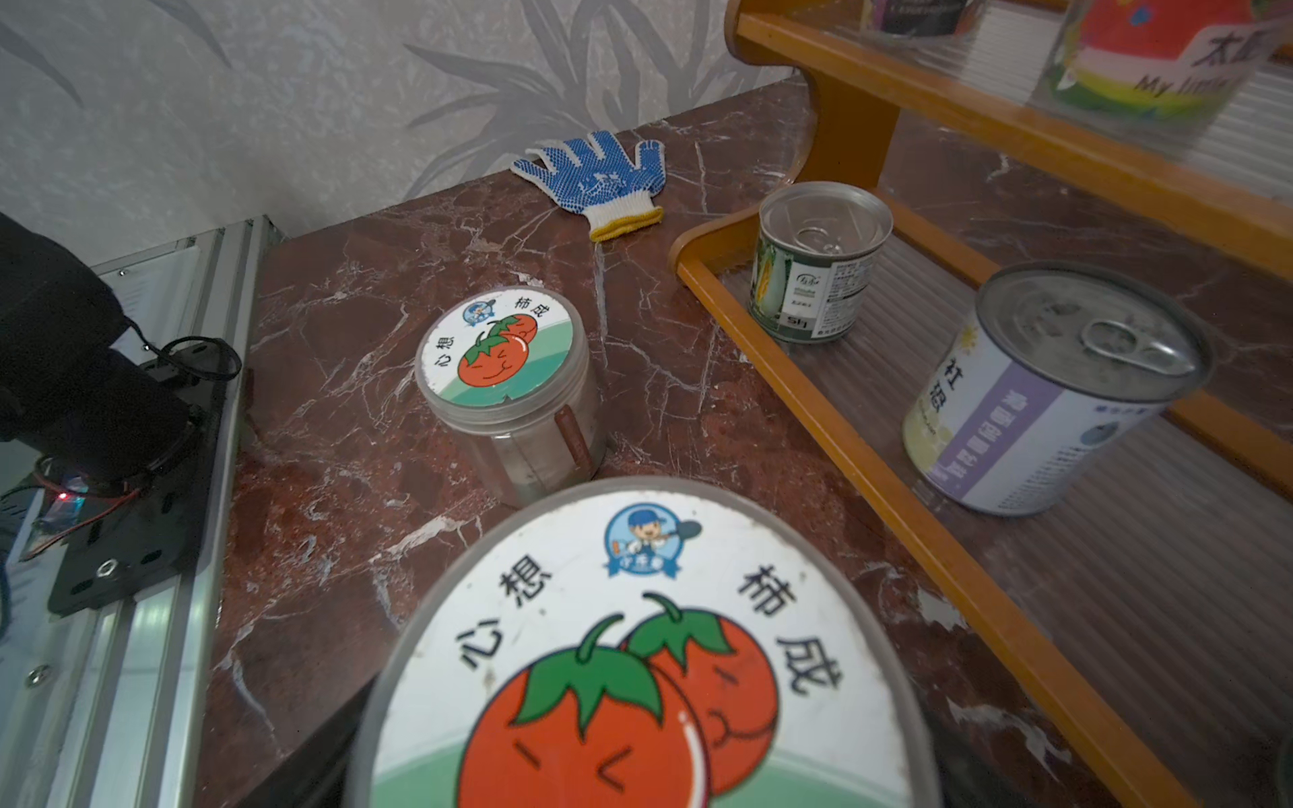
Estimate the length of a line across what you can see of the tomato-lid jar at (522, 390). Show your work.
Real size ≈ 7.3 cm
Edge pixels: (443, 423), (590, 363)
Apparent size = √((590 − 443)² + (423 − 363)²) = 159 px
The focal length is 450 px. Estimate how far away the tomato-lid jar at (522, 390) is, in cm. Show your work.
Depth = focal length × real size / apparent size = 450 × 7.3 / 159 = 20.7 cm
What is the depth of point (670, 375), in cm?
31.5
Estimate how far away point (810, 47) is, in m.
0.214
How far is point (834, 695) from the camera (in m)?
0.066
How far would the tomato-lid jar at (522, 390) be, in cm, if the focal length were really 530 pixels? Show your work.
Depth = focal length × real size / apparent size = 530 × 7.3 / 159 = 24.3 cm
